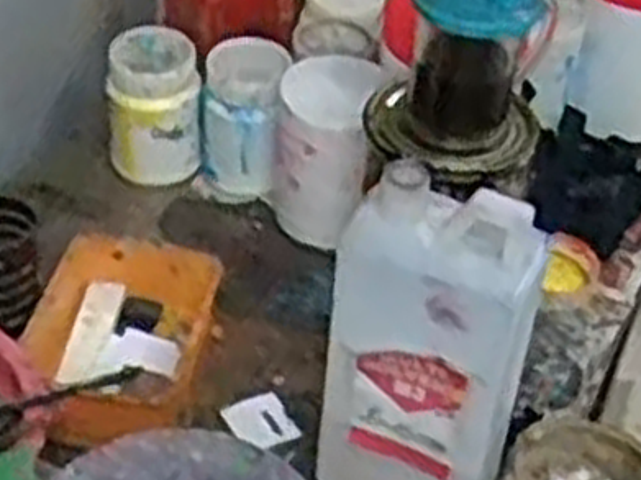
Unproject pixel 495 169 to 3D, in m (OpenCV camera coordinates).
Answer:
(0.104, -0.042, 0.760)

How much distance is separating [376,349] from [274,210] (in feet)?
0.961

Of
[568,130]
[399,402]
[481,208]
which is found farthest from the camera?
[568,130]

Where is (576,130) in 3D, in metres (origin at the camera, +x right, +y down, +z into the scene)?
(0.194, -0.083, 0.971)

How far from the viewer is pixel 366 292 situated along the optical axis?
0.641 meters

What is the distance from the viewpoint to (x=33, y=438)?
0.618m

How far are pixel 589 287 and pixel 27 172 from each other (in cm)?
42.5

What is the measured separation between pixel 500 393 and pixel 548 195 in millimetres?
307

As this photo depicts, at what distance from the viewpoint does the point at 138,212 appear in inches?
37.64

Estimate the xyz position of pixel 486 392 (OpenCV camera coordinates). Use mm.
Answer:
(83, 77, 650)

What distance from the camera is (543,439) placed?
73.6cm

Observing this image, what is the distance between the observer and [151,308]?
0.820 meters

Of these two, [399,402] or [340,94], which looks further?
[340,94]

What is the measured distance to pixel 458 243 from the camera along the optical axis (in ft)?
2.040

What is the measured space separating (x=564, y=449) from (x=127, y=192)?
39.2cm

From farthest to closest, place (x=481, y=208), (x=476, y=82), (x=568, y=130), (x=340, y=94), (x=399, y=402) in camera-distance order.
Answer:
(x=568, y=130) > (x=340, y=94) > (x=476, y=82) > (x=399, y=402) > (x=481, y=208)

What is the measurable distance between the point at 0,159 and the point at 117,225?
181 mm

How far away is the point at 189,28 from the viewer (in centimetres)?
96.0

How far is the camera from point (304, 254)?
3.035 ft

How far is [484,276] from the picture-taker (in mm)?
616

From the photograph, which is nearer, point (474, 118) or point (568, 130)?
point (474, 118)

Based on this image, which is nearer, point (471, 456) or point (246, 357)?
point (471, 456)

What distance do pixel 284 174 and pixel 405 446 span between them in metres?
0.267
